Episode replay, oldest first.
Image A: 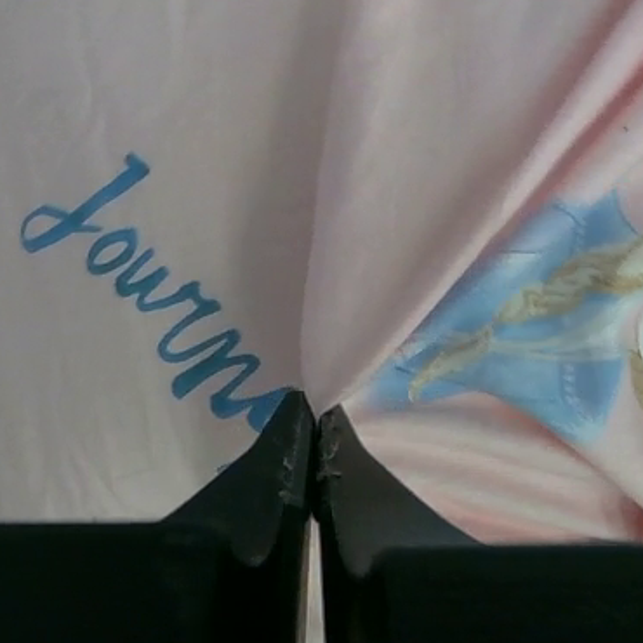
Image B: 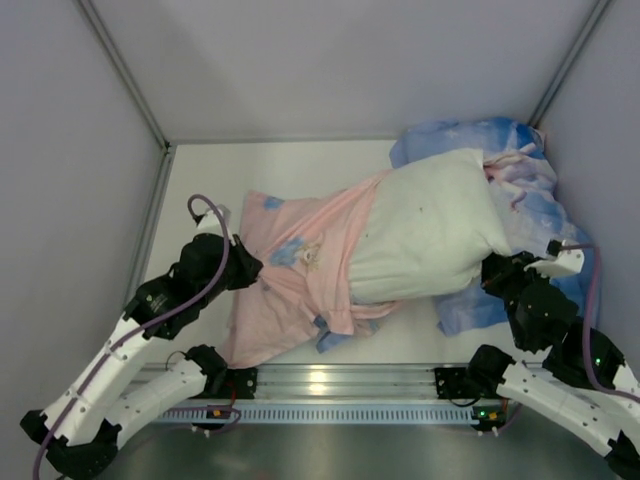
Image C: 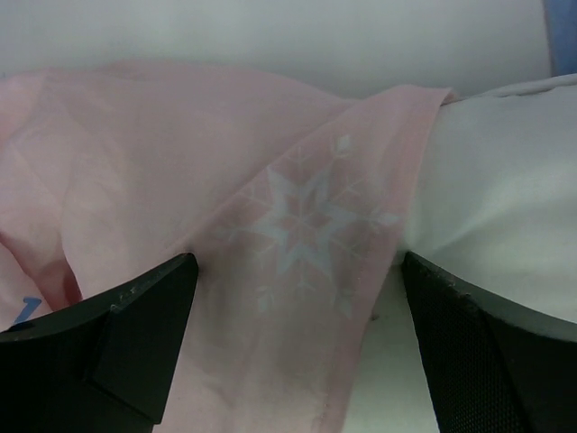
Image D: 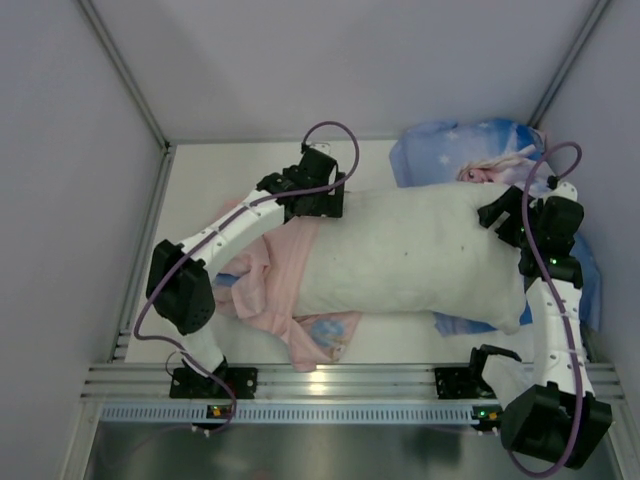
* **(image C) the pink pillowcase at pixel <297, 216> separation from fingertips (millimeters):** 19
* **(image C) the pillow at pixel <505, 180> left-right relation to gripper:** right
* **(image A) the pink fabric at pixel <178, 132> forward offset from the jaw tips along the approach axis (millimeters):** 147
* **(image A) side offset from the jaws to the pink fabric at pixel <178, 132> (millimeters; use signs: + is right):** -53
